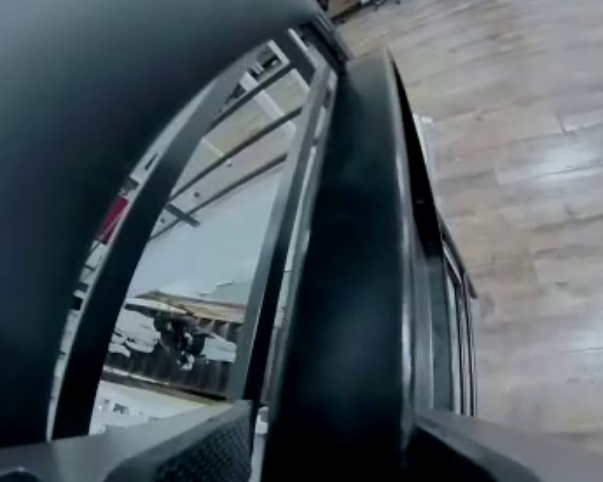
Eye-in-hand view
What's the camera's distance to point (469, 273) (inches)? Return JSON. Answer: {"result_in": 28.9}
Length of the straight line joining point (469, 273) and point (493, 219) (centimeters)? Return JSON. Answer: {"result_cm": 21.7}
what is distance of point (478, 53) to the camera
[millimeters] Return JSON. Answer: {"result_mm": 1252}
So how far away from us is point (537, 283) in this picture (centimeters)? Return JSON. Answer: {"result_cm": 58.3}
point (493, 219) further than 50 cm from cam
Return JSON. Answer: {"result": true}
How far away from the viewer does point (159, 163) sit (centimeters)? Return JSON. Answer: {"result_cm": 26.4}
